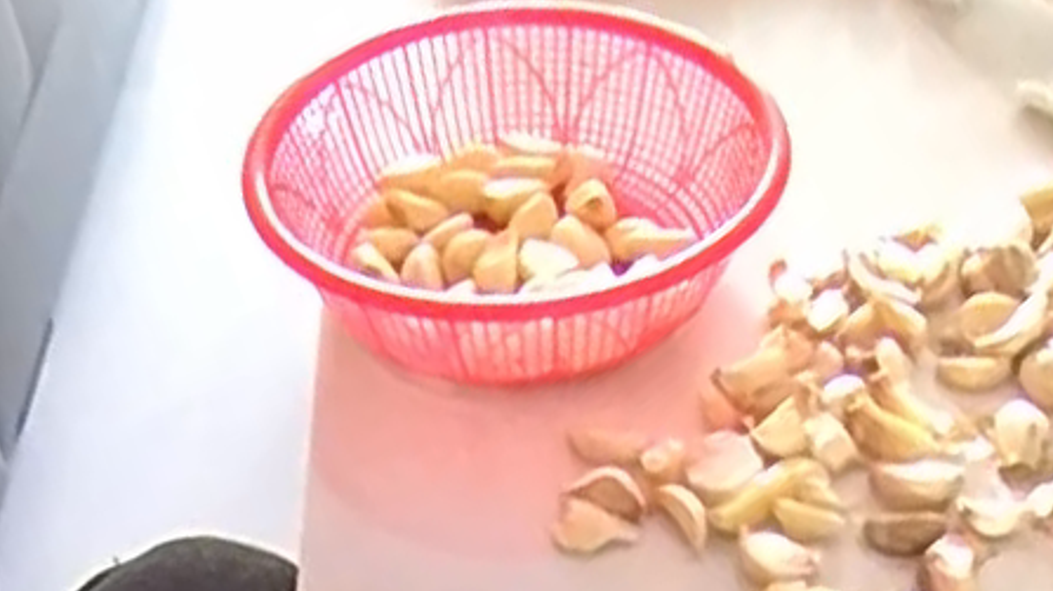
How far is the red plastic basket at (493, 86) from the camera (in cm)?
47.9
